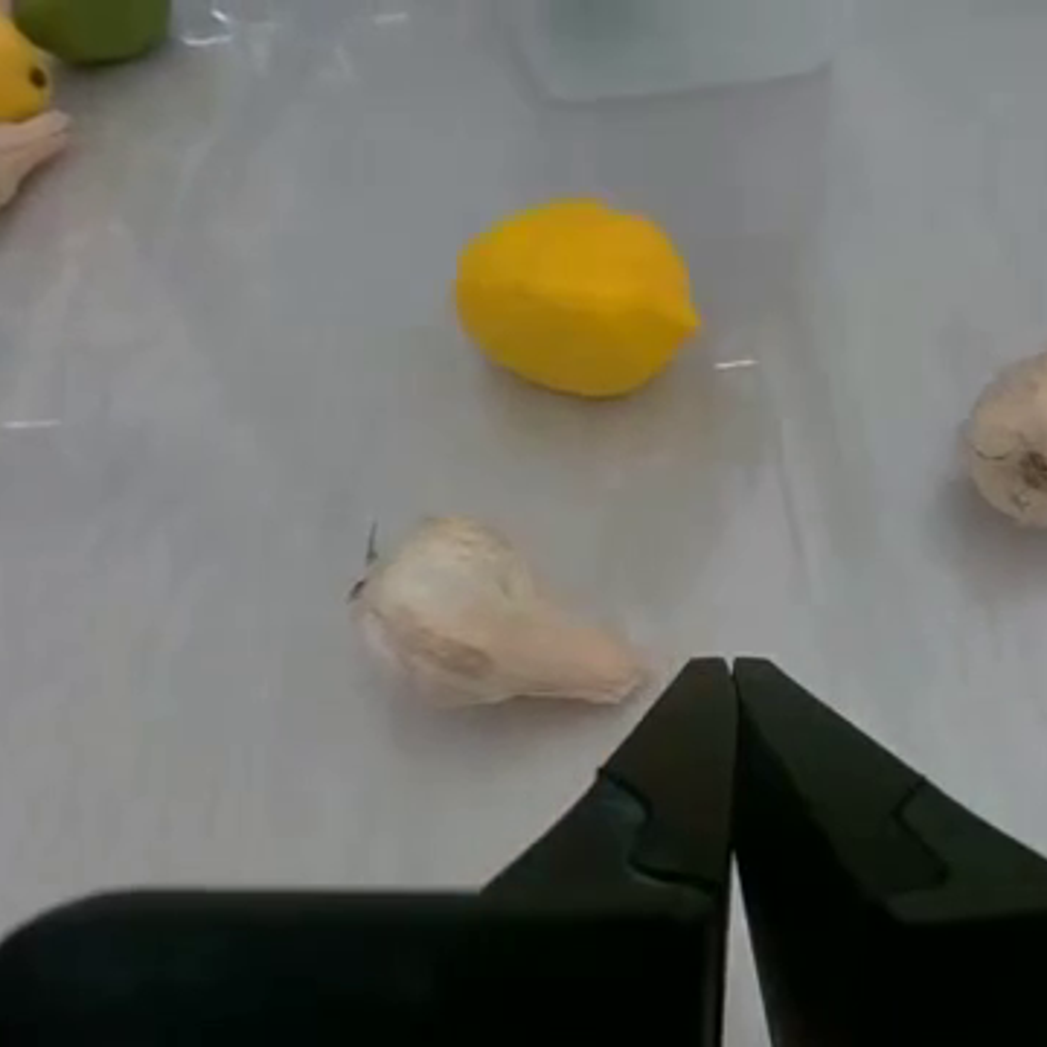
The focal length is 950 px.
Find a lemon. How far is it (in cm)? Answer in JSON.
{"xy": [574, 306], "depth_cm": 24.0}
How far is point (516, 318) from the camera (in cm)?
24.8
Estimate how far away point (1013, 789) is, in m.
0.209
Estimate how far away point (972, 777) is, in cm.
21.1
